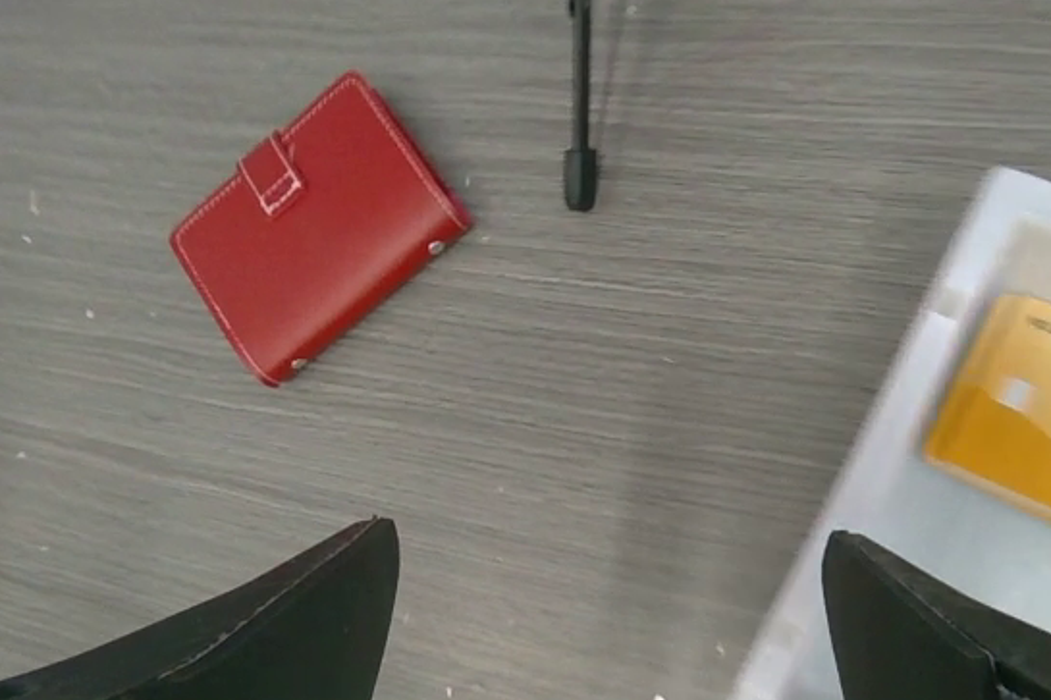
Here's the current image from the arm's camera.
To pick up the red card holder located at (x=332, y=215), how wide is it across? A rough figure will do.
Answer:
104 mm.
Quick one: depth of the red card holder located at (x=332, y=215)? A rough figure will do.
Answer:
317 mm.
